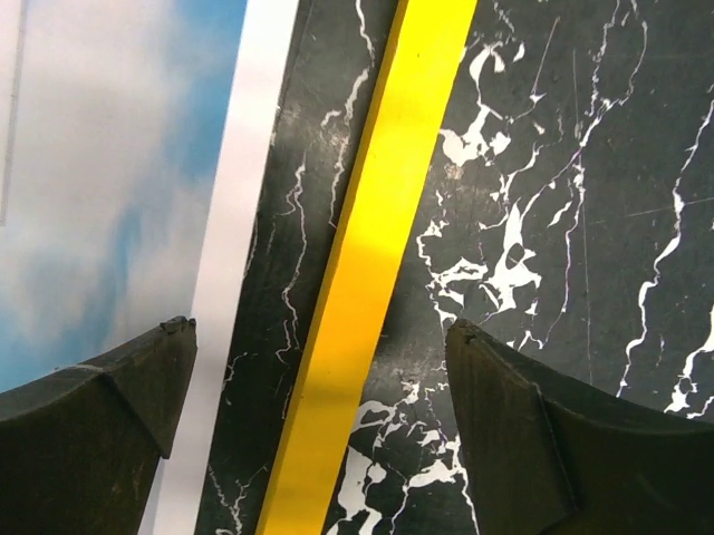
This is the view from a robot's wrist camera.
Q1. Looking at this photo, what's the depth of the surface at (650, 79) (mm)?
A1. 177mm

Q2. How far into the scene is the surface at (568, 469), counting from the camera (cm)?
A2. 7.1cm

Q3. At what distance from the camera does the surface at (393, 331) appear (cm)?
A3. 17.9cm

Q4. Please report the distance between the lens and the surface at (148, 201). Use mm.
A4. 151mm

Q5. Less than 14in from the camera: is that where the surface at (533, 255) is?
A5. yes

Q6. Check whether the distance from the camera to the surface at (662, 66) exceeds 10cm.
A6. yes

